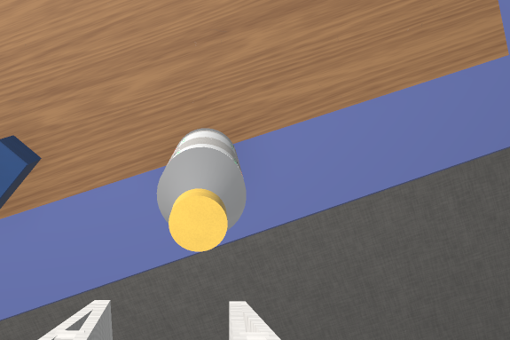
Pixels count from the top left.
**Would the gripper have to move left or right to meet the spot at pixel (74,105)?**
left

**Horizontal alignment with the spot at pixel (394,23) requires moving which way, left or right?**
right

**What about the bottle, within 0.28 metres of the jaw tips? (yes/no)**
yes

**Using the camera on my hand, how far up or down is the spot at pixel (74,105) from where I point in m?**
up 0.03 metres

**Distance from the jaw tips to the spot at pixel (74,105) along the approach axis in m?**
0.28 metres

